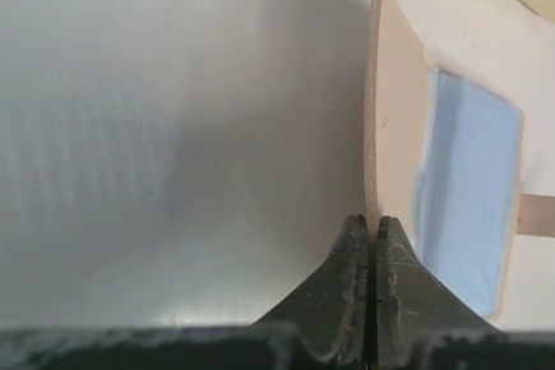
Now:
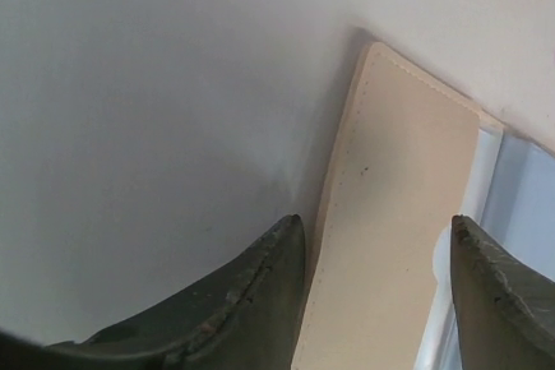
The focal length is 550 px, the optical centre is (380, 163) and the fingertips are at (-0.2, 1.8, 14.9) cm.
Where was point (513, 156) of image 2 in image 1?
[448, 93]
